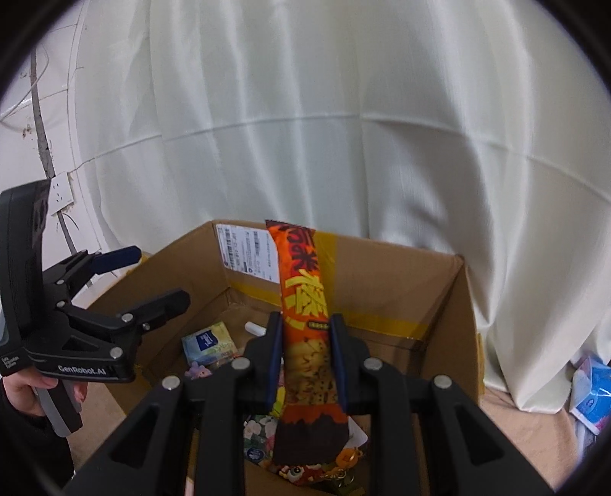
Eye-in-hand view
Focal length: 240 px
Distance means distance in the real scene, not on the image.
* **distance between the spot at column 451, row 249 and the spot at column 240, row 197:** 9.6 inches
* **distance from camera to the orange snack pack:** 4.3 inches
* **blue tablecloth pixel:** no blue tablecloth in view
* **distance between the spot at column 289, row 426 and the spot at column 320, row 140:** 9.5 inches
